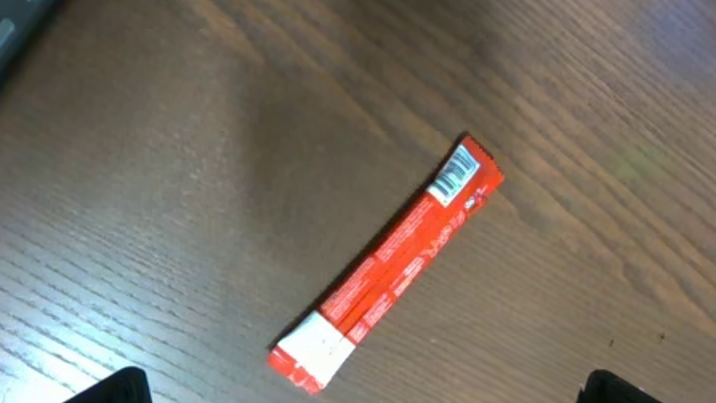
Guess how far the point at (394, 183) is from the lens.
27.5 centimetres
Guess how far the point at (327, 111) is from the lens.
26.6 centimetres
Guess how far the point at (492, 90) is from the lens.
29.1 centimetres
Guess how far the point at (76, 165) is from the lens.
23.6 centimetres
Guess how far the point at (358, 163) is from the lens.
27.0 centimetres
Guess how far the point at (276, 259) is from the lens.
25.9 centimetres
